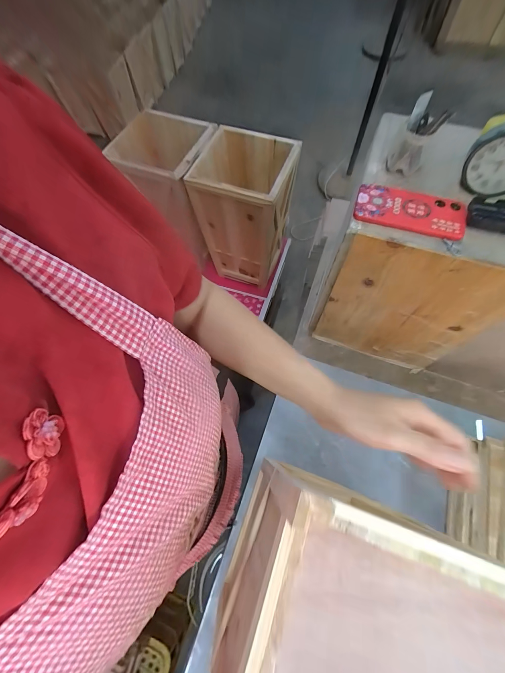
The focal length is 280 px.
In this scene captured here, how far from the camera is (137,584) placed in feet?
0.614

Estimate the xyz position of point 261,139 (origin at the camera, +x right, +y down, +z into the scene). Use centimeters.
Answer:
(2.5, -52.7, 75.3)

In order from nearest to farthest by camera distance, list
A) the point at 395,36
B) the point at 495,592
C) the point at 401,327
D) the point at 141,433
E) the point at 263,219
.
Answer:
1. the point at 141,433
2. the point at 495,592
3. the point at 401,327
4. the point at 263,219
5. the point at 395,36

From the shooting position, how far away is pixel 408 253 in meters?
0.427

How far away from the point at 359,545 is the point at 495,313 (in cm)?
45.4

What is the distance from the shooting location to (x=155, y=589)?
20.3 cm

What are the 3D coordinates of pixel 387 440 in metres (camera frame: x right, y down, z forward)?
(0.120, 0.092, 0.250)

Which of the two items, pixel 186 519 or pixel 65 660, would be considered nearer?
pixel 65 660

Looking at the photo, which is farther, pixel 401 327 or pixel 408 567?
pixel 401 327

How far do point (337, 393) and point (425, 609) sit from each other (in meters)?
0.169

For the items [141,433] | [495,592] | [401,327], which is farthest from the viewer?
[401,327]

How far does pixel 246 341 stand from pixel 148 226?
0.171 metres

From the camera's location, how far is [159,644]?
31.13 inches

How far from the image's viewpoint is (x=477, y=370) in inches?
25.32

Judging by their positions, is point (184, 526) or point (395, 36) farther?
point (395, 36)

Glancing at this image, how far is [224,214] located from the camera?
0.809m

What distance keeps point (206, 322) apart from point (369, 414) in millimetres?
209

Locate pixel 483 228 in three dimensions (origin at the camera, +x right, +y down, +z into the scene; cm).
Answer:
(35.7, -16.8, 43.4)

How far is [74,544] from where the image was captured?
0.153m

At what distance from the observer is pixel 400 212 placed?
44.5 centimetres

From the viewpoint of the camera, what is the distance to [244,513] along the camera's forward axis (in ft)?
1.880

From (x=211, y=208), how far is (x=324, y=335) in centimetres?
47.7

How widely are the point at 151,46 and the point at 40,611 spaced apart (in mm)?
2779
